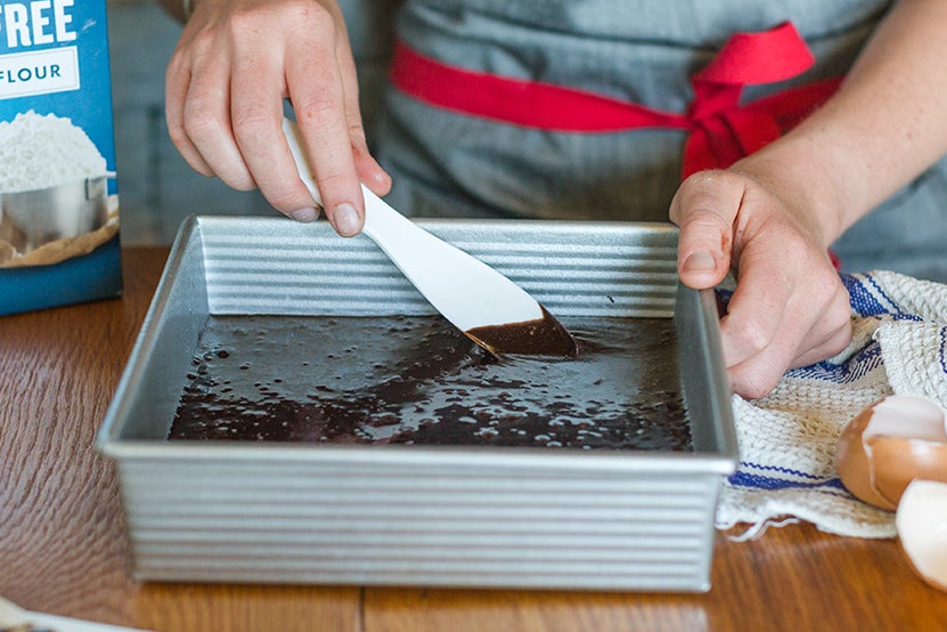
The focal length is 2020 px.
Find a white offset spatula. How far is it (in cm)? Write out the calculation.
Position in the image: (452, 277)
Edges: (283, 132), (576, 354)
Size in pixels = √((576 - 283)² + (354 - 132)²) = 368 px
Actual size ≈ 15.3 cm
Depth = focal length · actual size / size in pixels = 2020 · 15.3 / 368 = 84.0 cm
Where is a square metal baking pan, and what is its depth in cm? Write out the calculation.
Position in the image: (414, 485)
Edges: (108, 420), (732, 442)
Size in pixels = √((732 - 108)² + (442 - 420)²) = 624 px
Actual size ≈ 21.7 cm
Depth = focal length · actual size / size in pixels = 2020 · 21.7 / 624 = 70.2 cm
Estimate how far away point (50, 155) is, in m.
0.884
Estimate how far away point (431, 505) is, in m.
0.689
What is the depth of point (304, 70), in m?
0.870
